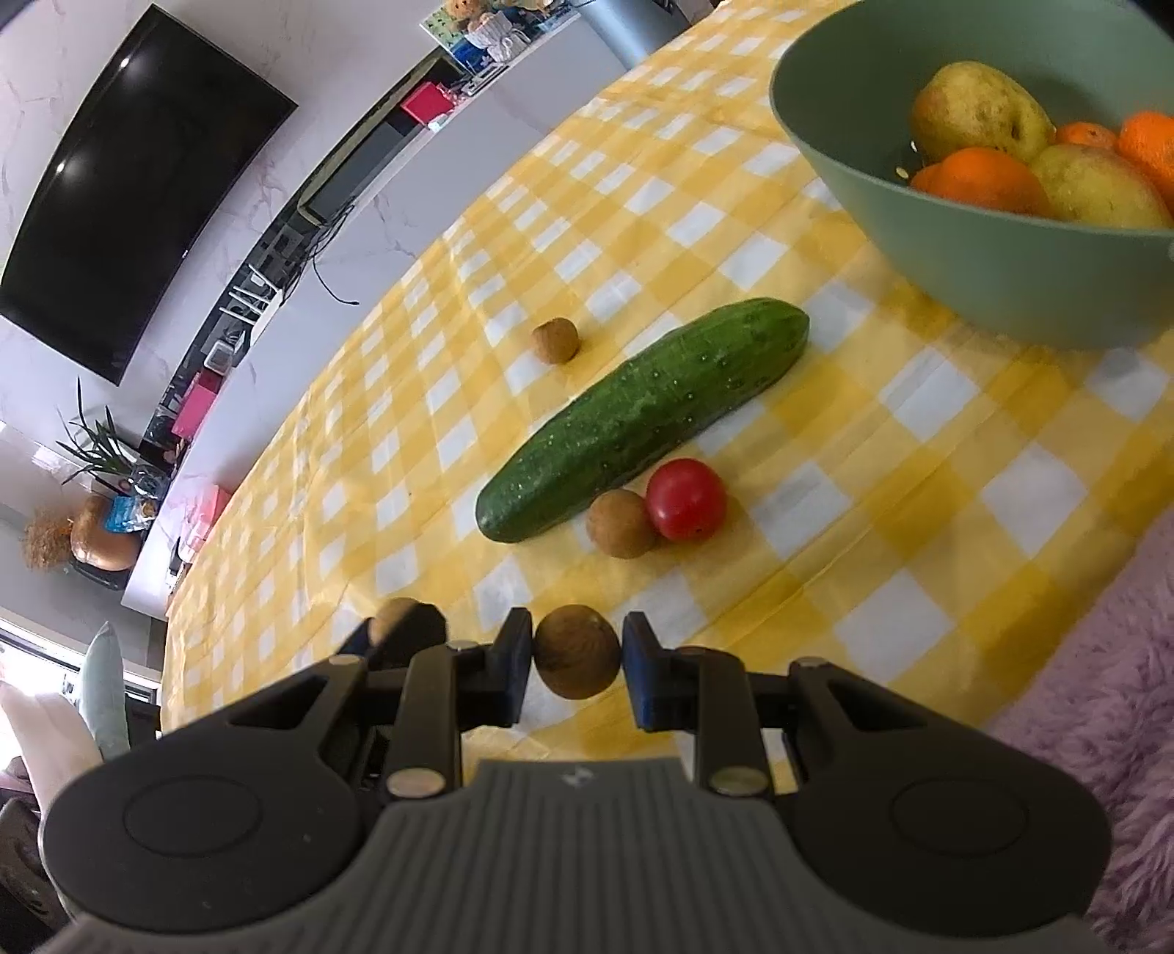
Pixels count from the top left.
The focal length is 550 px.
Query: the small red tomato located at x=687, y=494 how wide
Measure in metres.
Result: 0.03 metres
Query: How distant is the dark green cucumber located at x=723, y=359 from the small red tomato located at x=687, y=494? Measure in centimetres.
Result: 5 centimetres
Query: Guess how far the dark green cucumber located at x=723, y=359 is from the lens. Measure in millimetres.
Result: 184 millimetres
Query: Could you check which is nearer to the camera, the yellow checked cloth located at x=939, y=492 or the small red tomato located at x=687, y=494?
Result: the yellow checked cloth
